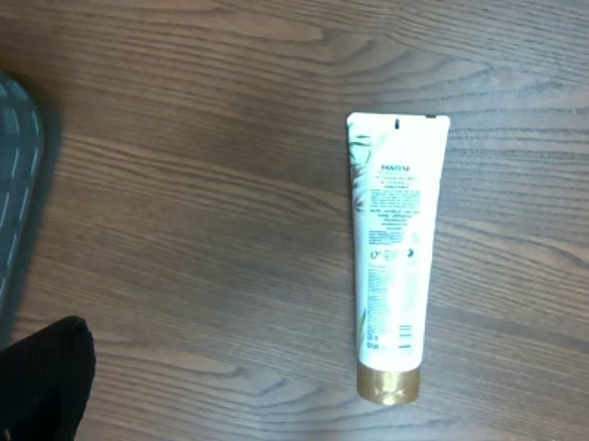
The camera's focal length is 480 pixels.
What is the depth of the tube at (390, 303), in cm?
36.0
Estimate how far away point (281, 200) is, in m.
0.389
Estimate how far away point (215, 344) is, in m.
0.406
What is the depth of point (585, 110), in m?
0.366
